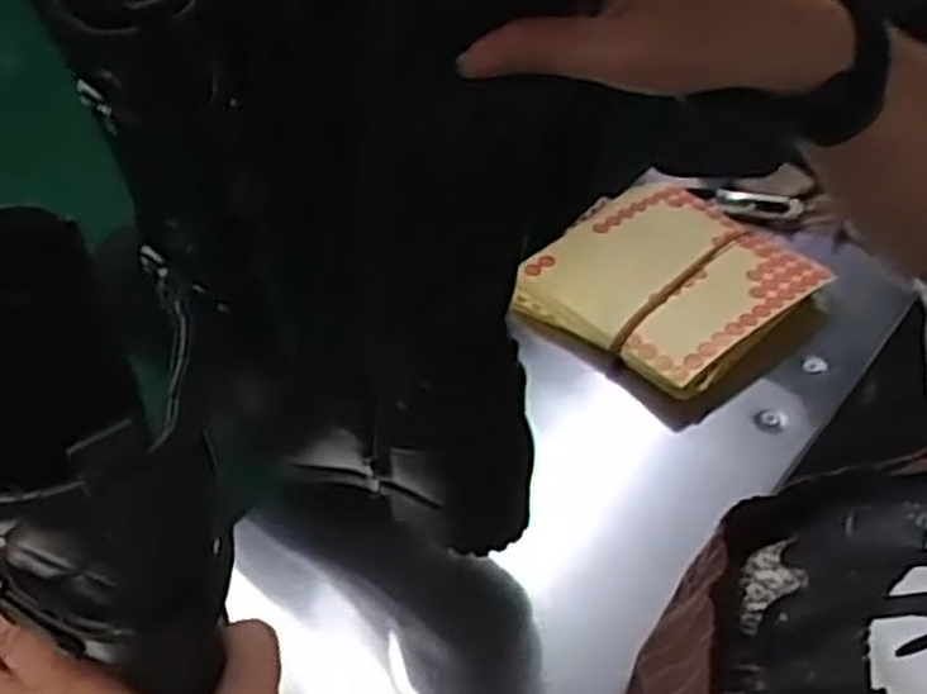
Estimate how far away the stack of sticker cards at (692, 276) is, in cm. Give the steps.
Endpoints: (512, 308), (834, 276)
Real size ≈ 24.5 cm
Apparent size = sqrt((834 - 512)^2 + (308 - 276)^2) = 324 px
Focal length ≈ 990 px
Distance = focal length * real size / apparent size = 990 * 24.5 / 324 = 74.9 cm
